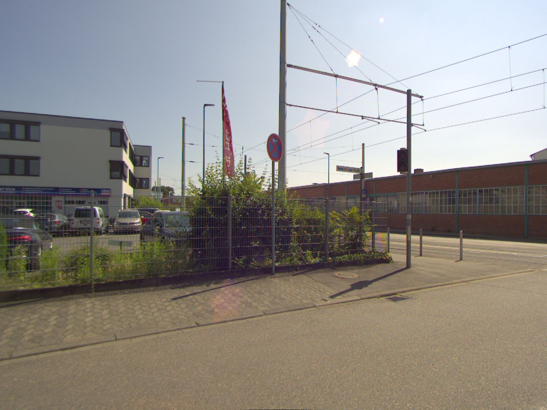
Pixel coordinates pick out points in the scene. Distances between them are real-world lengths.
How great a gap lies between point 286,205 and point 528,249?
9.35m

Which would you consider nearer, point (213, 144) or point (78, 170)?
point (213, 144)

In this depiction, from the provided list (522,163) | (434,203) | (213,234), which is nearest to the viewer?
(213,234)

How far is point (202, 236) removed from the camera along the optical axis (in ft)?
23.6

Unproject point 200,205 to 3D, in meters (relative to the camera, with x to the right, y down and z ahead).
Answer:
(-1.65, 0.01, 7.67)

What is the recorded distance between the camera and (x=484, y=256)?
376 inches

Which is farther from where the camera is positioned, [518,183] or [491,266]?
[518,183]

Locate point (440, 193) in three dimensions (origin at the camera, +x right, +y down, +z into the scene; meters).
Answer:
(15.12, -0.97, 30.12)

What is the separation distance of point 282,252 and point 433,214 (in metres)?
26.1

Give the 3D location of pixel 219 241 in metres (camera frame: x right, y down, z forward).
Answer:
(-1.18, 0.78, 7.44)

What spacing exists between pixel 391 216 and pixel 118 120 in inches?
1230

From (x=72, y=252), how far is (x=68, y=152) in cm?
3584

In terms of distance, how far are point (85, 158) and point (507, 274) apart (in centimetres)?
3967

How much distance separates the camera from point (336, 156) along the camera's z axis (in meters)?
9.32

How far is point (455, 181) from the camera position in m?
28.0

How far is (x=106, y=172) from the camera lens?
37632mm

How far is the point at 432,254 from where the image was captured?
9359 millimetres

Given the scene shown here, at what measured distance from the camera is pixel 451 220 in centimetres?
2835

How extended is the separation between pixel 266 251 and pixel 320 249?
141cm

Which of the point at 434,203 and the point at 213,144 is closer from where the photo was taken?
the point at 213,144

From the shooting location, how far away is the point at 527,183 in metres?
23.9

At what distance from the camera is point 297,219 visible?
914cm

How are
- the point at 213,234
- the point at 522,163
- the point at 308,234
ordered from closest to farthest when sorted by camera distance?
the point at 213,234
the point at 308,234
the point at 522,163
